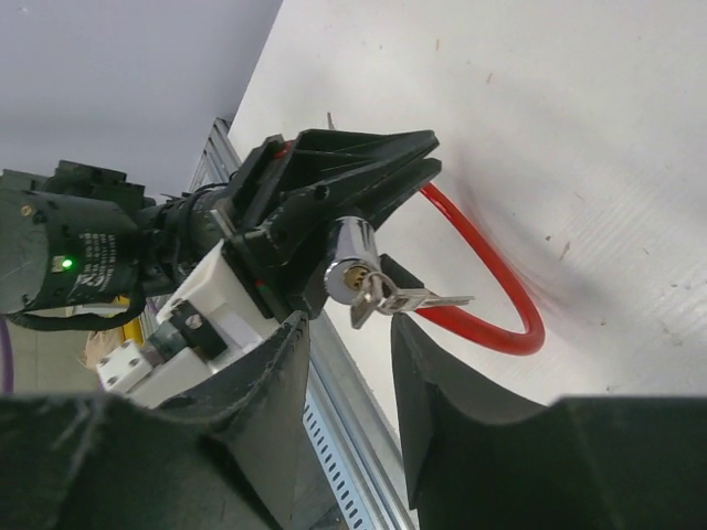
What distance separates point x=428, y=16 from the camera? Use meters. Looks like 0.434 meters.
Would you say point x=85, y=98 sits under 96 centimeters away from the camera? Yes
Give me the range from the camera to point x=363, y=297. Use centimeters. Roughly 16.6 centimeters.
